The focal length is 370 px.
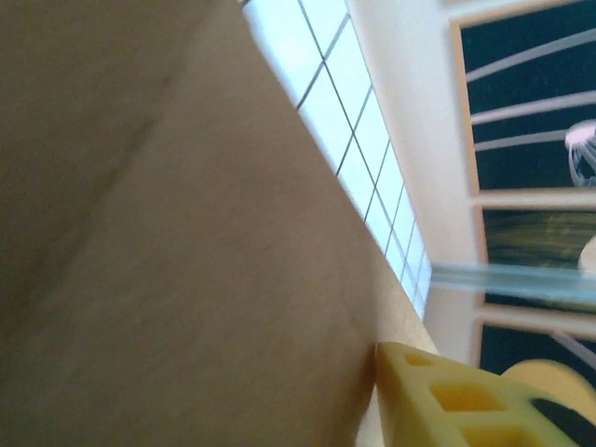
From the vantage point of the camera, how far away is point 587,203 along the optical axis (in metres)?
0.596

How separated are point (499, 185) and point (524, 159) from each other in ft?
0.223

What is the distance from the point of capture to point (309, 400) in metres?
0.072

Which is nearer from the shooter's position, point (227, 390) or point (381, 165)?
point (227, 390)

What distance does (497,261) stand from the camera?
0.801 metres

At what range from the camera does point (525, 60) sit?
45.2cm

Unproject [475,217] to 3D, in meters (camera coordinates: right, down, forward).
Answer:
(0.347, -0.016, 0.711)

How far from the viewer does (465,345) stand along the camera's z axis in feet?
2.569

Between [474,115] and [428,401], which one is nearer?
[428,401]

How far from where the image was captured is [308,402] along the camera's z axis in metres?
0.071

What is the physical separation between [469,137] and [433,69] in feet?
0.431

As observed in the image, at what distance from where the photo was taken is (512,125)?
52.8cm

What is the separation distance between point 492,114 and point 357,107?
212 mm

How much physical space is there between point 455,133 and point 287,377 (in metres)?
0.586

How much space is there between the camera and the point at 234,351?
0.209 ft

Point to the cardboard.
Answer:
(186, 234)

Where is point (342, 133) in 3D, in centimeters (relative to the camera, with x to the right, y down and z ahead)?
(5.4, -10.8, 43.1)

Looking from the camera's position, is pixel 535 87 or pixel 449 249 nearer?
pixel 535 87
